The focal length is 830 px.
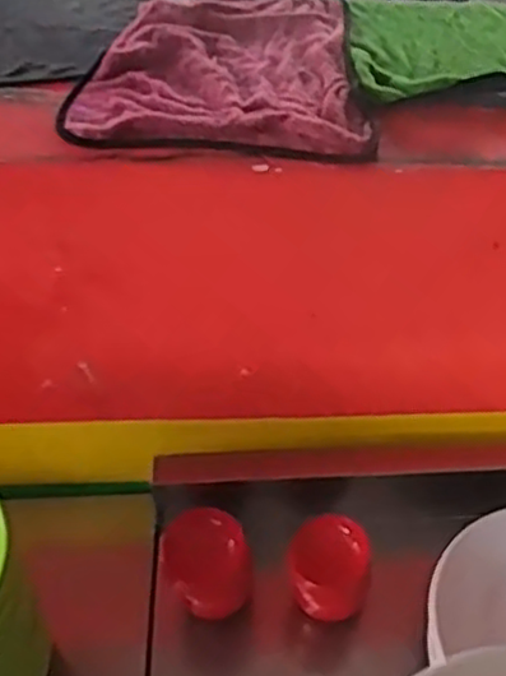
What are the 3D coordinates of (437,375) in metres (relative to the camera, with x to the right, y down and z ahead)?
(0.187, 0.038, 0.822)

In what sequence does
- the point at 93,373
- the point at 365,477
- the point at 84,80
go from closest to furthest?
the point at 84,80, the point at 93,373, the point at 365,477

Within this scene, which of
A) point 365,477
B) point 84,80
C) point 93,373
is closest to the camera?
point 84,80

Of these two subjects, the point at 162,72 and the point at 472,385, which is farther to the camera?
the point at 472,385

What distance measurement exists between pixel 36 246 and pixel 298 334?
0.811 feet

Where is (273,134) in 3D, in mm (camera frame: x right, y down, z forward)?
(16, -153, 624)

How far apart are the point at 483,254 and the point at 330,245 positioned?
130mm

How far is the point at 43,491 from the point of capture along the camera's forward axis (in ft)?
2.950

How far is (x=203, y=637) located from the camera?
33.04 inches

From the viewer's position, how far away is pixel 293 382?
83.0cm

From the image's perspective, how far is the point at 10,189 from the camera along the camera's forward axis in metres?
0.619

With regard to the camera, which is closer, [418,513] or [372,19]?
[372,19]

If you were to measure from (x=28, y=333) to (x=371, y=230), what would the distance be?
30.9 cm

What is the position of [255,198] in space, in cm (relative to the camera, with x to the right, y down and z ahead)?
(0.3, -10.7, 63.5)

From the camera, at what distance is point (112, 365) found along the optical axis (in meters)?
0.774

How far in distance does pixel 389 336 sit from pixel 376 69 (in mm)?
243

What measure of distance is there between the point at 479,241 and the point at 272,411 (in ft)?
0.956

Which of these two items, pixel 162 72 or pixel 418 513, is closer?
pixel 162 72

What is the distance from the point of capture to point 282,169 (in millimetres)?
611

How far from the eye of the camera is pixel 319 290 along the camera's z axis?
727mm

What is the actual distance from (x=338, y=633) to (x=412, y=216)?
1.472ft

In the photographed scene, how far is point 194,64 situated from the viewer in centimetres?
69.2

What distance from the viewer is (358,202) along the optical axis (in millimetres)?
641
